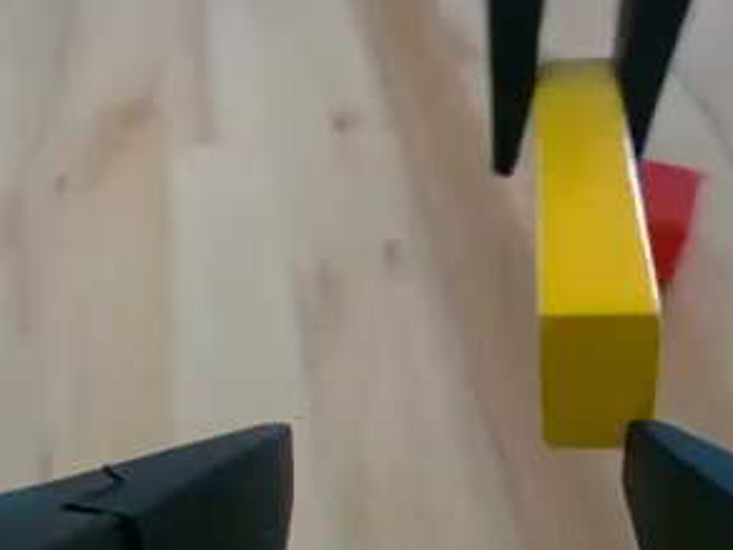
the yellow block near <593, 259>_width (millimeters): 15
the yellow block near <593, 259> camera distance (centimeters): 11.5
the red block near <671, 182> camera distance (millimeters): 271
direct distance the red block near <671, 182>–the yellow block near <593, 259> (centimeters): 17.3
